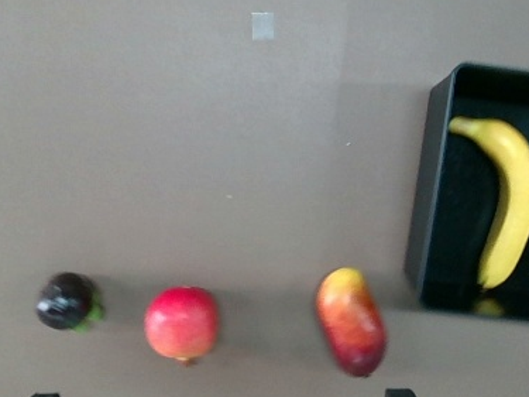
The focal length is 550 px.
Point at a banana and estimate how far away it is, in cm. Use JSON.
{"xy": [500, 140], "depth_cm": 57.6}
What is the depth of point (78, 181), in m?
0.622
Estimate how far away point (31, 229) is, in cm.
62.8
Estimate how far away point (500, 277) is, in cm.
59.8
